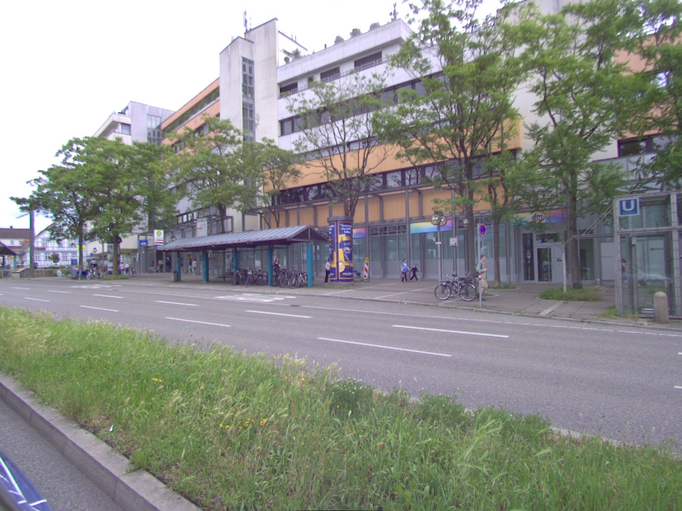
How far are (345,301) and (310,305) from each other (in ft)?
7.24

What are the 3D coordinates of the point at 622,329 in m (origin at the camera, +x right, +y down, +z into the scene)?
(7.20, 1.85, 10.89)

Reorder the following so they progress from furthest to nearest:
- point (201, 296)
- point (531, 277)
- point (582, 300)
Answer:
1. point (531, 277)
2. point (201, 296)
3. point (582, 300)

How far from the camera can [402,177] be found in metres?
33.0

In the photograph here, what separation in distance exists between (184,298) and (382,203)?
17444 millimetres

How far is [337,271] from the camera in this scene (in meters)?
25.2

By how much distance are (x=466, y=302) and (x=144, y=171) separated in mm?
33959

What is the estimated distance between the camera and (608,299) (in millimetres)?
17493

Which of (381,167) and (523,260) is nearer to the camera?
(523,260)

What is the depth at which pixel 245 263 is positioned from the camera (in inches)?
1244

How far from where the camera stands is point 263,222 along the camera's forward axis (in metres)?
41.3

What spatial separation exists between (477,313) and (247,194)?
18.9 m

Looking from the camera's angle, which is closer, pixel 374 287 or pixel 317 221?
pixel 374 287

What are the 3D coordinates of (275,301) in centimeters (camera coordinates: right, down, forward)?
(-304, 211, 1985)

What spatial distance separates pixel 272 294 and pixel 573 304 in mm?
14576

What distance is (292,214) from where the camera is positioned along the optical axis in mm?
39142

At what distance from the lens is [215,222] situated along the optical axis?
149 ft

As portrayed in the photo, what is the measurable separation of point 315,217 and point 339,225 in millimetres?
12297

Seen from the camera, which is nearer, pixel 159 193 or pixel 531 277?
pixel 531 277

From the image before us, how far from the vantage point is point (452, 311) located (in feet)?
50.3

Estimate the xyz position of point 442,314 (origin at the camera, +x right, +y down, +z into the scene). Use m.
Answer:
(3.49, 1.96, 14.59)

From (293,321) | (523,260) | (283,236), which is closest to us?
(293,321)

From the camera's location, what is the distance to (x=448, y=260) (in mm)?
30544
